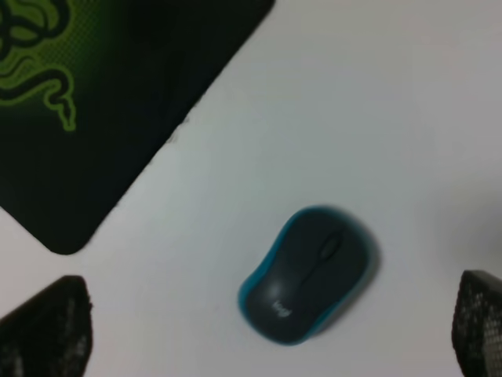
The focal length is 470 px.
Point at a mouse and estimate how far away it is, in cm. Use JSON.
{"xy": [318, 265], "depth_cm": 29.0}
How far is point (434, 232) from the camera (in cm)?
30.8
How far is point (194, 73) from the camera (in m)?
0.325
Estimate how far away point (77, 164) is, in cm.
34.5
